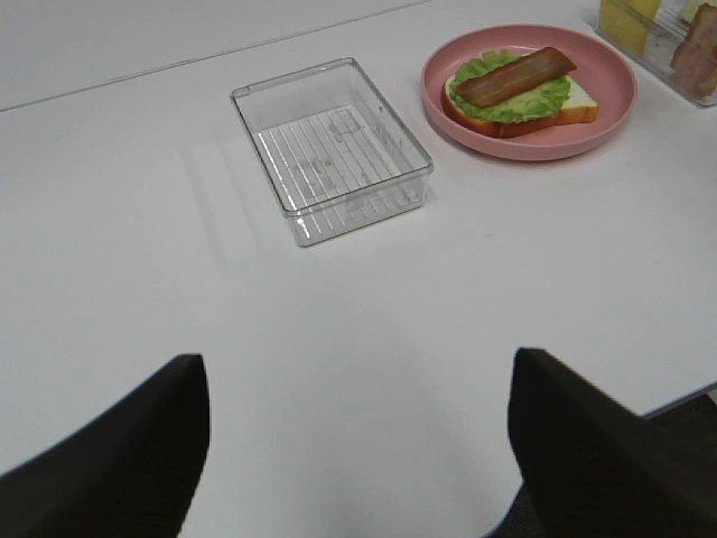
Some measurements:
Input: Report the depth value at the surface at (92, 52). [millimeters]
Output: ~703 mm
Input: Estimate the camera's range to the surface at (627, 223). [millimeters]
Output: ~469 mm
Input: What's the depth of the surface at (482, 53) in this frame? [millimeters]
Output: ~628 mm
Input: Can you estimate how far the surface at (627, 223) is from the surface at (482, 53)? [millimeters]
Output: ~268 mm
